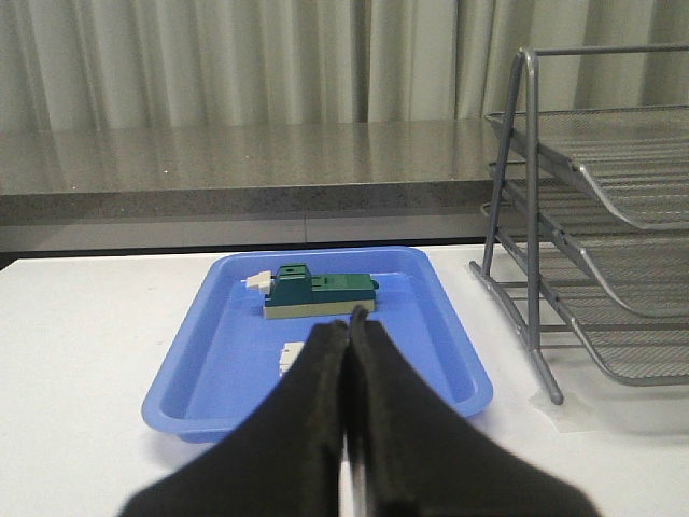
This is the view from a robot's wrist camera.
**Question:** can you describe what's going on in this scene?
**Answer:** a blue tray sits on a white surface with a dark green and beige object and a small white piece in it. a grey metal rack with mesh shelves stands on the right, and there's a stone-like ledge with pale curtains behind it. a dark, blurry gripper pokes in from the bottom.

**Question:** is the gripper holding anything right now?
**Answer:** no, it doesn't look like it's holding anything.

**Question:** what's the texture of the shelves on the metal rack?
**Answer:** they have a fine wire mesh texture.

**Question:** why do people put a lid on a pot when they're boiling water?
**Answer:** it traps the heat so the water boils faster.

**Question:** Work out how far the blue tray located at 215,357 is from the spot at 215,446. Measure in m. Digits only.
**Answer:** 0.448

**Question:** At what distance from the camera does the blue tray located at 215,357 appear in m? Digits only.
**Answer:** 0.497

